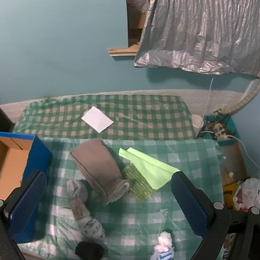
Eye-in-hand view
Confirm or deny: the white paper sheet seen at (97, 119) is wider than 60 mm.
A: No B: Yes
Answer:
B: Yes
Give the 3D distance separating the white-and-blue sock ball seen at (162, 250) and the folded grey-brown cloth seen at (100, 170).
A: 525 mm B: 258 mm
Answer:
B: 258 mm
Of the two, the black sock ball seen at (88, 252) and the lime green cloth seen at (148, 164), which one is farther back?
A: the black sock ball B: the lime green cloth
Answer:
B: the lime green cloth
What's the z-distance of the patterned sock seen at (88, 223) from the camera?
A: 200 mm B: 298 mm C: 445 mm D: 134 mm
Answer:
B: 298 mm
